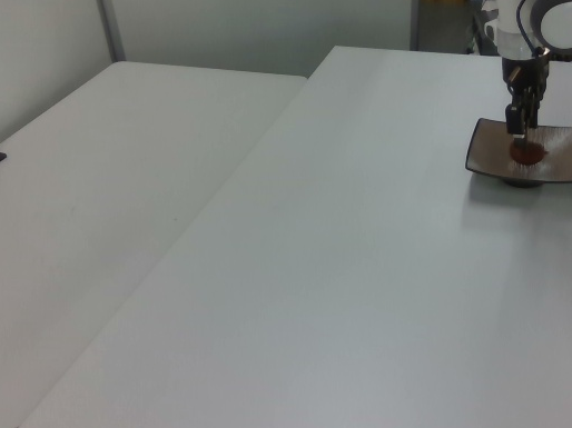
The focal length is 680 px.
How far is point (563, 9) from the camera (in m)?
0.929
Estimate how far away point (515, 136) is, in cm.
120.4
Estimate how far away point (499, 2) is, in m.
1.062
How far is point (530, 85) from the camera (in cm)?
113.1
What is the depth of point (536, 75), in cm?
112.1
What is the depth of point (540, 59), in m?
1.114
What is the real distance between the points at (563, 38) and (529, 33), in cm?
12.5
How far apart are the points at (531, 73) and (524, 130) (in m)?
0.103
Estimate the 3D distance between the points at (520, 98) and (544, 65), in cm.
6.6
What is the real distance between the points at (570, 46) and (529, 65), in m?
0.155
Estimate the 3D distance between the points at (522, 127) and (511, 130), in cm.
2.2
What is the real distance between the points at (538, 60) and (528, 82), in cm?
3.8
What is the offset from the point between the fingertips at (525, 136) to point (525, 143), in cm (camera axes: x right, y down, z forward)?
-1.0, 1.8, -3.0
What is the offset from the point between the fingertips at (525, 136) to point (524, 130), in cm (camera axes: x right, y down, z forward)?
-2.5, 0.0, -6.9
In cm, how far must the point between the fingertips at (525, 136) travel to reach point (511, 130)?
7.8
